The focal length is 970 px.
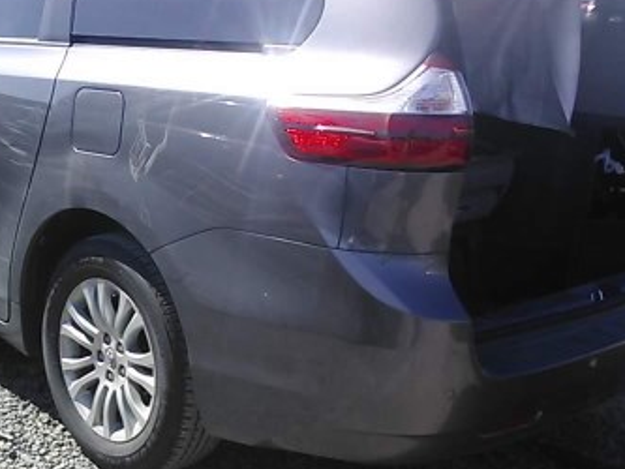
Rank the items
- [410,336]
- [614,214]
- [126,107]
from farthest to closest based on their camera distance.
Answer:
[614,214], [126,107], [410,336]

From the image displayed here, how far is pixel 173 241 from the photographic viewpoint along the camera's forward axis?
2.71 metres

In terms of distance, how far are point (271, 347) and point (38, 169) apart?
3.63ft

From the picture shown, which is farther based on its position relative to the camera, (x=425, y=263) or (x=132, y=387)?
(x=132, y=387)

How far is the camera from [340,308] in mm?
2427

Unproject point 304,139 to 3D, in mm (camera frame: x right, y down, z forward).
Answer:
(-20, -236, 2448)

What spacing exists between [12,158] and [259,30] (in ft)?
3.59

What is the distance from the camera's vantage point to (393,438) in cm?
251

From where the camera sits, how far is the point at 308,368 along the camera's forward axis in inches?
99.1

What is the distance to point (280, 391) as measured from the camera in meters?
2.59

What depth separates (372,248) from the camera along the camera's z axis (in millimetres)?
2409

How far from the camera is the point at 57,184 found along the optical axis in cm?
306

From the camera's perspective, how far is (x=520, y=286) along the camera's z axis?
3.22 meters

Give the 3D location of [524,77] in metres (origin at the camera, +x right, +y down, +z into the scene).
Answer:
(0.65, -0.49, 3.13)

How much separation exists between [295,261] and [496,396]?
63 cm

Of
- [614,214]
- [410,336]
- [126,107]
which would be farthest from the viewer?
[614,214]

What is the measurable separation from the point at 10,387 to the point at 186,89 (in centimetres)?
173

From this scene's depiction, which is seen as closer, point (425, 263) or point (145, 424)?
point (425, 263)

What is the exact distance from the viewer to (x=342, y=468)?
10.9 feet

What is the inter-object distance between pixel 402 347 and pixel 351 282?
0.67 ft

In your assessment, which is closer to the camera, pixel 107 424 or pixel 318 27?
pixel 318 27

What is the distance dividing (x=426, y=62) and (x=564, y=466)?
171cm

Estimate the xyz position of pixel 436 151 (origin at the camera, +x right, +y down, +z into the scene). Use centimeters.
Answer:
(30, -20, 241)
